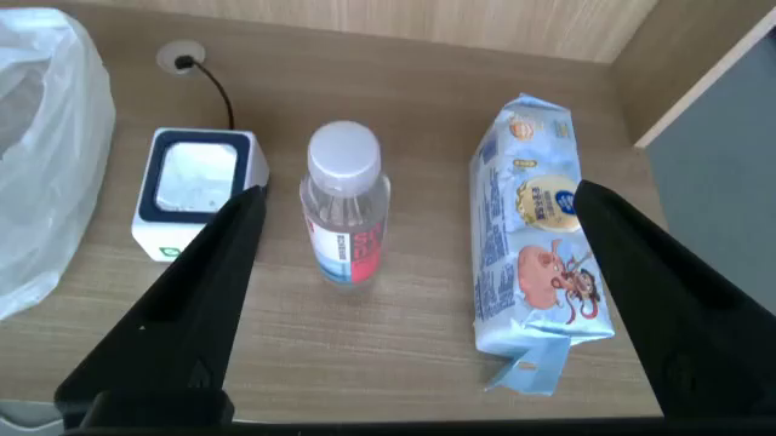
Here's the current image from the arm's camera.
To grasp the white cap, what opening width is needed?
(A) 3.9 cm
(B) 8.2 cm
Answer:
A
Need depth of the white cap from the camera.
(A) 21.6 cm
(B) 40.0 cm
Answer:
A
